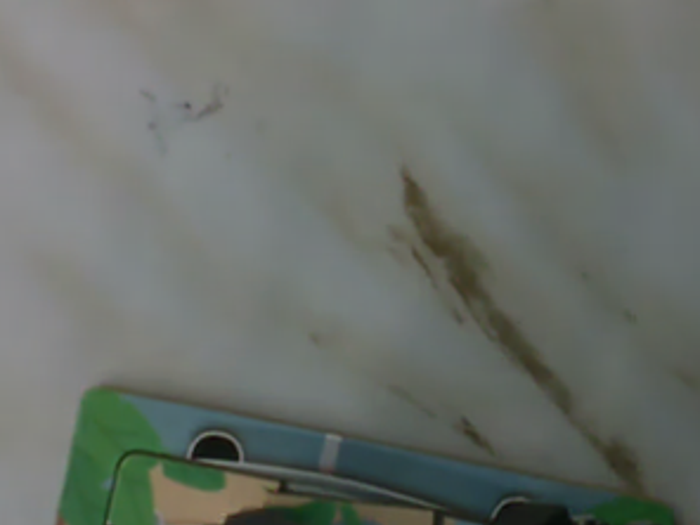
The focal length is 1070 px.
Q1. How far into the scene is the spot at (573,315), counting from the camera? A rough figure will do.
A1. 26 cm.

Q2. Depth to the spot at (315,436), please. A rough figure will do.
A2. 27 cm.

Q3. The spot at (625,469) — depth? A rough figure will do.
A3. 26 cm.

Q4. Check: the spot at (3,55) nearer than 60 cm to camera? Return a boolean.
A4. True

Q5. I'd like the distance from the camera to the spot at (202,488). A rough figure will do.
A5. 27 cm.

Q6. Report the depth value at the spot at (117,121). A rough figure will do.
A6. 27 cm.

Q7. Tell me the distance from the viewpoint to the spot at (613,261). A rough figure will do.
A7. 26 cm.

